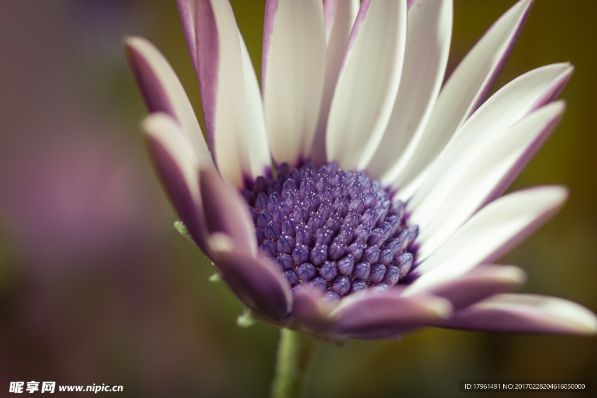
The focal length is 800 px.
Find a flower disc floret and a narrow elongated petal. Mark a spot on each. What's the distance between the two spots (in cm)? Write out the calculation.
Flower disc floret: at (331, 228), depth ≈ 6.6 cm
Narrow elongated petal: at (489, 233), depth ≈ 5.4 cm
Offset in the image plane ≈ 1.0 cm
Depth offset = 6.6 - 5.4 = 1.2 cm
Straight-line distance = √(offset in the image plane² + depth offset²) = √(1.0² + 1.2²) = 1.6 cm
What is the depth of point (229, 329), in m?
0.088
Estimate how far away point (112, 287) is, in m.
0.086
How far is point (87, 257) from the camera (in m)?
0.085
